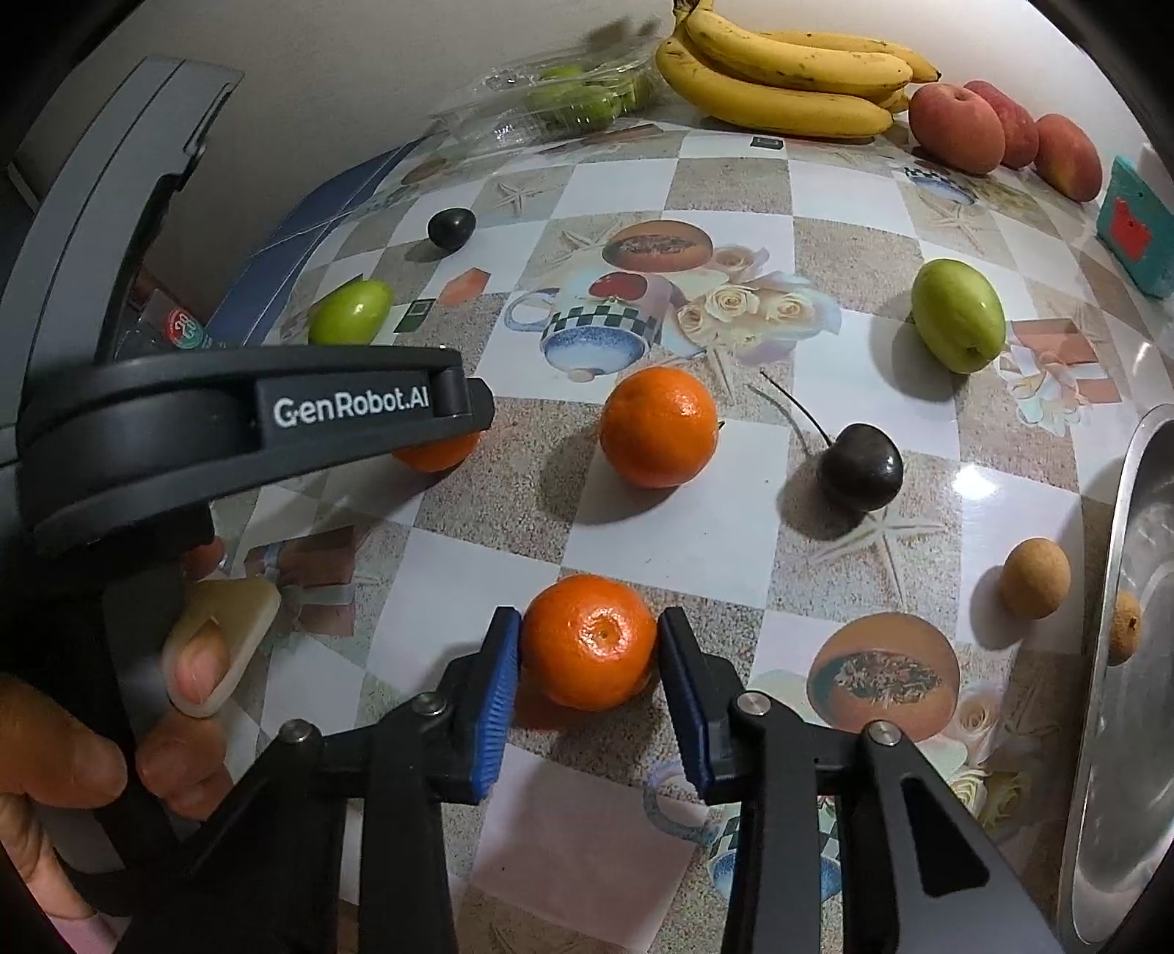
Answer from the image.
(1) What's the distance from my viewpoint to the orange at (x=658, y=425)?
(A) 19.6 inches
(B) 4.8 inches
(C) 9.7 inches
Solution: B
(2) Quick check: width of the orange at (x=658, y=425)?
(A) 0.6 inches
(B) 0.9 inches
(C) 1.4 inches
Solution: C
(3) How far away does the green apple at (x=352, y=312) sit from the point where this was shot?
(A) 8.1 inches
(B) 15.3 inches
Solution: A
